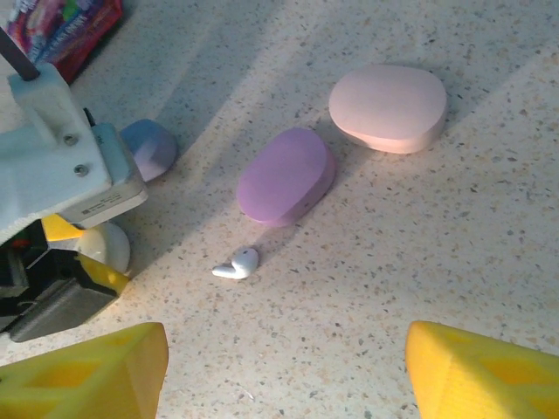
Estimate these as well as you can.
When the closed pink case located at (389, 106) is dragged toward the photo's centre, which side of it trails, right or left?
A) right B) left
A) right

If the camera panned left, would the closed pink case located at (389, 106)'s distance from the centre of the view grow?
A) no B) yes
B) yes

